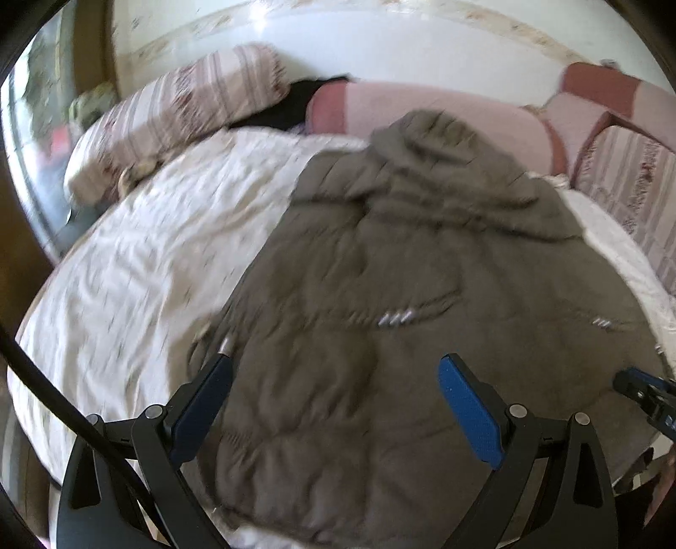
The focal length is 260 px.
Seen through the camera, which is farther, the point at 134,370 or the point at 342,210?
the point at 342,210

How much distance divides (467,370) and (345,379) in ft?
0.277

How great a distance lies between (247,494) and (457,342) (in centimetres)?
17.0

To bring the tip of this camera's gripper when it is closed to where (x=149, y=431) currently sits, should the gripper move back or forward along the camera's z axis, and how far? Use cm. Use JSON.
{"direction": "back", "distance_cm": 7.8}

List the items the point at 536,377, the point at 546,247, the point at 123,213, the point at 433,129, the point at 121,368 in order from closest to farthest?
the point at 536,377 → the point at 121,368 → the point at 546,247 → the point at 433,129 → the point at 123,213

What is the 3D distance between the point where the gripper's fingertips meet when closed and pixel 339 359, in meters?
0.041

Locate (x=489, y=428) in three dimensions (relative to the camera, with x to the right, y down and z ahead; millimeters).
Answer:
(47, 44, 60)

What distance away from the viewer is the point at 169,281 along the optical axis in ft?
0.839

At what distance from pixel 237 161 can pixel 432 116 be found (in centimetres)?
44.0

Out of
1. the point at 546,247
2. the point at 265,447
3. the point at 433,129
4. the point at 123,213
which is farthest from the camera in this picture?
the point at 123,213

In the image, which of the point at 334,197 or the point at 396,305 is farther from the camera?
the point at 334,197

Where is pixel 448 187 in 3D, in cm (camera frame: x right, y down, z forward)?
(14.2, -12.0, 28.9)

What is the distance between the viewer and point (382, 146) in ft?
1.129

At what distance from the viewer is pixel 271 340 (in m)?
0.178

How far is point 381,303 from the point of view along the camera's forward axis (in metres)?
0.208

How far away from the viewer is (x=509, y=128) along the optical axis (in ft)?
1.706

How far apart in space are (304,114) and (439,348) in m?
0.733

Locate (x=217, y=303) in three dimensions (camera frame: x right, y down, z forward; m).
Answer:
(-0.119, 0.021, 0.244)

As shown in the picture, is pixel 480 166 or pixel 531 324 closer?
pixel 531 324

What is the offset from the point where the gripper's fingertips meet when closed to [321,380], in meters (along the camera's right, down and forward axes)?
(-0.008, 0.026, 0.023)

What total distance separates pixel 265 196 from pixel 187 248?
0.171 m

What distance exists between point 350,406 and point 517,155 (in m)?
0.782

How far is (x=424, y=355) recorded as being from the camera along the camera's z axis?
168 mm

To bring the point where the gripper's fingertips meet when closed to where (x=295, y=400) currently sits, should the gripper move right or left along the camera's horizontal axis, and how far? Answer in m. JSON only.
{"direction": "left", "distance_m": 0.023}

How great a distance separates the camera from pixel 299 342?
0.177 m

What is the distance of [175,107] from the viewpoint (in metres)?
0.469

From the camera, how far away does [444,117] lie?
0.367 metres
